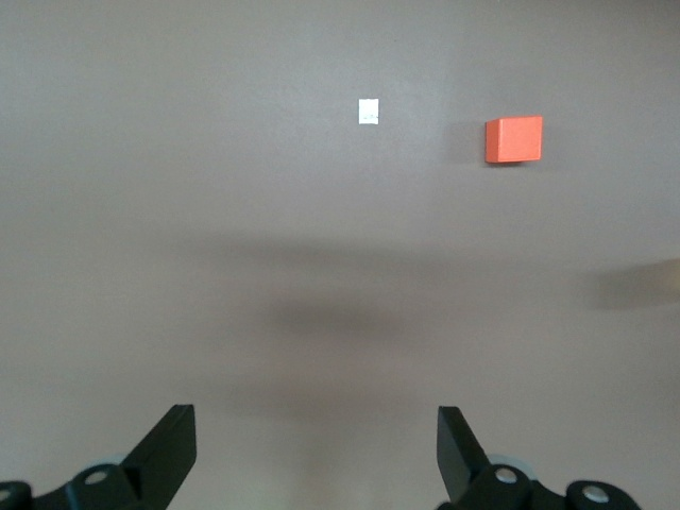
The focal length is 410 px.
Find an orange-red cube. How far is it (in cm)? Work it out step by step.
Pixel: (513, 137)
Opposite edges: (486, 139), (541, 139)
Apparent size = 541 − 486 = 55 px
Actual size ≈ 6.1 cm
Depth = focal length × actual size / apparent size = 410 × 6.1 / 55 = 45.5 cm
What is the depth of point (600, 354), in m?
0.574
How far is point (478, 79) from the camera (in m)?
0.496
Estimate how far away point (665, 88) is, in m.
0.494
